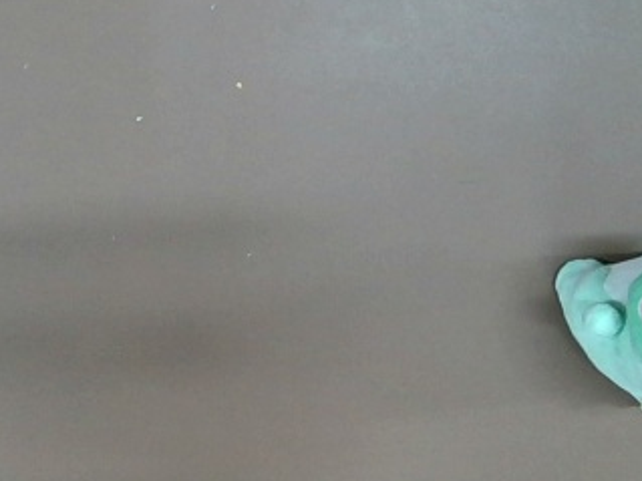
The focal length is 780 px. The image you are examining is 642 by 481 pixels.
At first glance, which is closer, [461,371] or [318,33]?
[318,33]

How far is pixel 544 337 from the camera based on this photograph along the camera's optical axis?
0.639 m

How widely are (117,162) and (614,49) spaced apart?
0.387 metres

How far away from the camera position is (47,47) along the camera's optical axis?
588 millimetres

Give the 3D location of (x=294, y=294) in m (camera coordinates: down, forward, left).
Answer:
(0.044, 0.629, 0.022)

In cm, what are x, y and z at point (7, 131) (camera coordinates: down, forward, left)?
(-8.7, 59.9, 25.0)

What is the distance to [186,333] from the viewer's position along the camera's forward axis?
0.633 m

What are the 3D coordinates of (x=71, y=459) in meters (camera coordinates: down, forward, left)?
(0.188, 0.652, 0.214)

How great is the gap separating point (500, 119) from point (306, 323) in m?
0.218

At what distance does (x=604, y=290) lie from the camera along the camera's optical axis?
56.1 centimetres

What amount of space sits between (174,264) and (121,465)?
18.4 cm

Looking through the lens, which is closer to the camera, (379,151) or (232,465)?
(379,151)

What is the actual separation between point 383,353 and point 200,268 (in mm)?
163

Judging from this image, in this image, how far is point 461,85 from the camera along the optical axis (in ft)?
1.976

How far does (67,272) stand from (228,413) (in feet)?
0.581

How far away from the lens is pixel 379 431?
652 mm

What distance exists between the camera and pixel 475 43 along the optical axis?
0.597 m

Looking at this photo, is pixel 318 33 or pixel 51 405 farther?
pixel 51 405

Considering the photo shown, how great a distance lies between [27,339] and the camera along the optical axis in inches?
24.84

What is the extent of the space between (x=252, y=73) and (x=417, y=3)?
13.4 centimetres

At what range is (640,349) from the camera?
0.503 m
